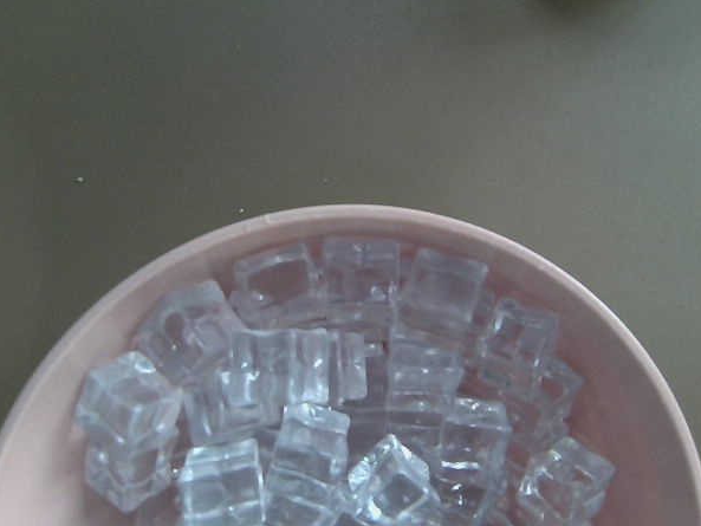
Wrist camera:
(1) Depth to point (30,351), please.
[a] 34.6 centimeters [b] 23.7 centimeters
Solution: b
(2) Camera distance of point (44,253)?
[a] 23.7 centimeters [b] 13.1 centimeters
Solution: a
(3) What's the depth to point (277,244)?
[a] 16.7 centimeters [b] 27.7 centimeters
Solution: a
